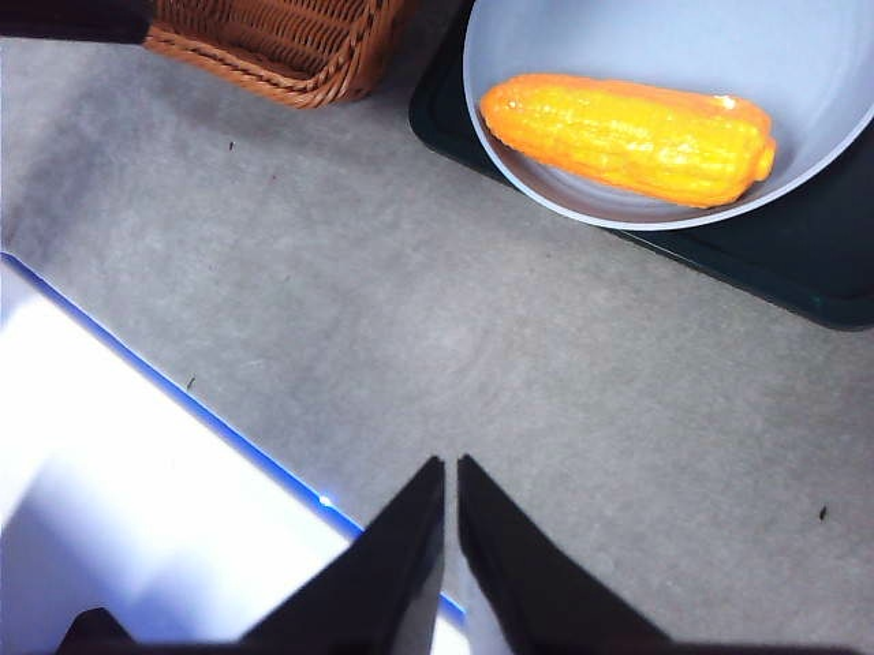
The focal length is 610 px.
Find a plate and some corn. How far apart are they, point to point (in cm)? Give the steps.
Plate: pixel (790, 55), depth ~ 28.9 cm
Corn: pixel (678, 146), depth ~ 25.9 cm
Gap across the image ~ 8.2 cm
Depth gap = 28.9 - 25.9 = 3.0 cm
Distance = sqrt(gap across the image**2 + depth gap**2) = sqrt(8.2**2 + 3.0**2) = 8.7 cm
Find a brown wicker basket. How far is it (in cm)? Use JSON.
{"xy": [302, 53], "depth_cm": 38.7}
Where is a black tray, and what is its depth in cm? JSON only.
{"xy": [799, 251], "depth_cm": 27.6}
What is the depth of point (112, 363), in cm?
41.7
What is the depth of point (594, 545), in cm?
28.7
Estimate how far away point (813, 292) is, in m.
0.268
